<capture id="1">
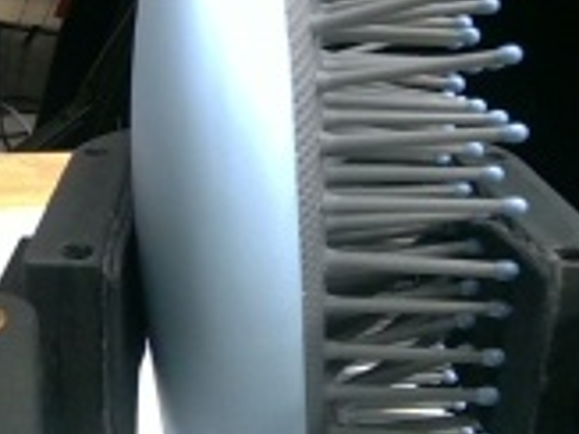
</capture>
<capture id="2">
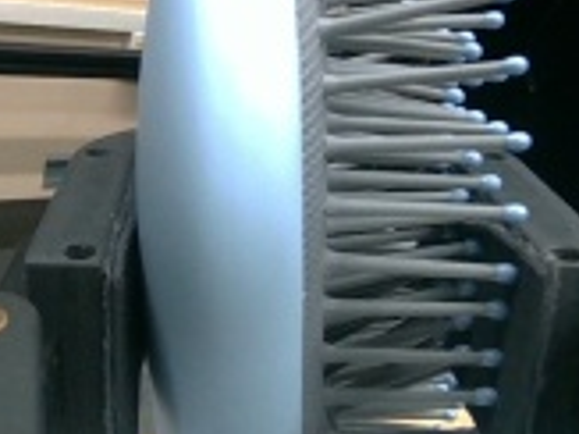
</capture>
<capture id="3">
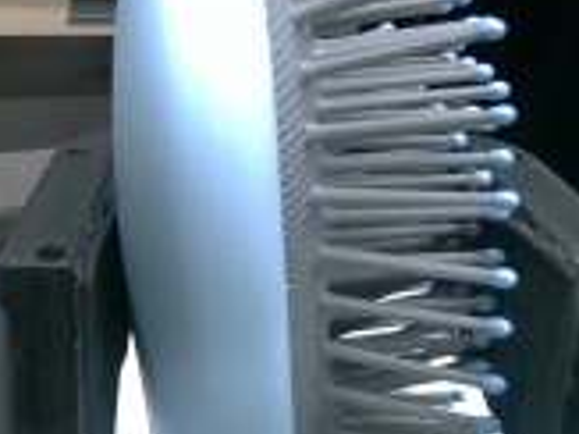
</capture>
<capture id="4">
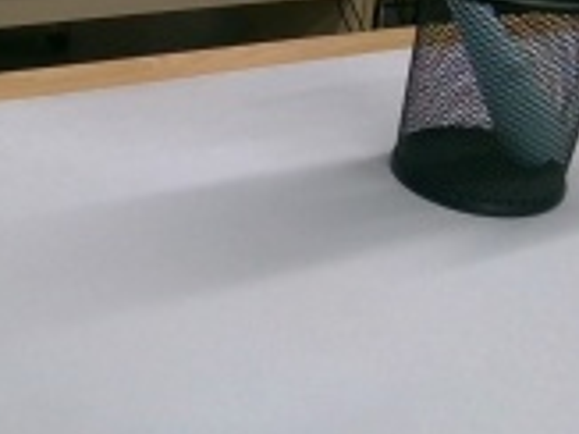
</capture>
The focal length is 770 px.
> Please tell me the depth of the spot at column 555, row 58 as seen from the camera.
32.4 cm
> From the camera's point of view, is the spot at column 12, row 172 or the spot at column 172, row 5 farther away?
The spot at column 172, row 5
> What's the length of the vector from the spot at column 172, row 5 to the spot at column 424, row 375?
142.0 cm
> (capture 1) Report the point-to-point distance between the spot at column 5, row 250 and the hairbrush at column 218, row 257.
42.5 cm
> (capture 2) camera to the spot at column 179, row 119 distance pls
7.8 cm
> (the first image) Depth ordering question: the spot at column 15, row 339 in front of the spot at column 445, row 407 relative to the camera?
Yes
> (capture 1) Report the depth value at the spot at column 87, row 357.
7.7 cm
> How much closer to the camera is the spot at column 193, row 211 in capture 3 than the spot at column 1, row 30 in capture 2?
115.8 cm
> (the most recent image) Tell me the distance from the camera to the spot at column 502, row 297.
30.7 cm
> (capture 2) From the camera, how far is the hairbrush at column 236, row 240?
7.7 cm
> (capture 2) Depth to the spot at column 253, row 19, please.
7.8 cm
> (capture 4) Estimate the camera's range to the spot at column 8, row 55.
194.4 cm
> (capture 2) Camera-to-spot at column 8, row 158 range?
140.1 cm
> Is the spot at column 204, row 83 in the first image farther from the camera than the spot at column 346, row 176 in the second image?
No
